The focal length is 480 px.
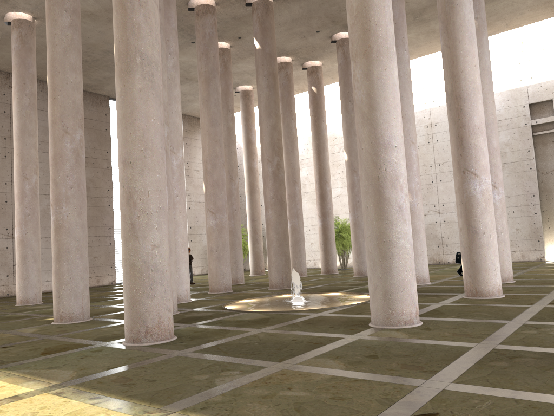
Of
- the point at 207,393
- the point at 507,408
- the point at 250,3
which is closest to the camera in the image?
the point at 507,408

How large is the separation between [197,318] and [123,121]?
4637 millimetres

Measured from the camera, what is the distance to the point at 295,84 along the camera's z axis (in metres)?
27.0

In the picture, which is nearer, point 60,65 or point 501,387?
point 501,387

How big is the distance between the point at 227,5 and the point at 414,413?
17.0m

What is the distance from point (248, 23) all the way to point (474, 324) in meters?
15.5

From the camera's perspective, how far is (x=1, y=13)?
1741 cm

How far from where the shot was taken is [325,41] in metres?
21.6

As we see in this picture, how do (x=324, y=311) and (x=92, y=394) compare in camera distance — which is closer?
(x=92, y=394)

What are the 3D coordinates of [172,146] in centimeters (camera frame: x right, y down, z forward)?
(-312, -183, 1428)

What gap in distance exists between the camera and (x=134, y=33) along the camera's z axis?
8.12 m

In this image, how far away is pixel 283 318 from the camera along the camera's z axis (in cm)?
957

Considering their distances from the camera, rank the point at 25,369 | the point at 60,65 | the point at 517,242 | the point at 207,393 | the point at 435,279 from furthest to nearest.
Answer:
the point at 517,242 > the point at 435,279 > the point at 60,65 > the point at 25,369 > the point at 207,393

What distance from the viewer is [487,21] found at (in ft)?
67.7

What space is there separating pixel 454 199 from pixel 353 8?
18133mm

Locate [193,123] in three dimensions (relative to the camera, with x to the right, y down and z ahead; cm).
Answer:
(-557, -560, 3194)

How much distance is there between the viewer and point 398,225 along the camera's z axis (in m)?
7.89

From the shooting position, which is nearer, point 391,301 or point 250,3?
point 391,301

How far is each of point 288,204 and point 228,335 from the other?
14730mm

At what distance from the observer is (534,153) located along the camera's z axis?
2250cm

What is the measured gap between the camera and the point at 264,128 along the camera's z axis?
1686cm

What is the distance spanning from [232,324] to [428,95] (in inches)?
798

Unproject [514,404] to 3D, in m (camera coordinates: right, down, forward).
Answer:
(1.95, 1.62, 3.95)
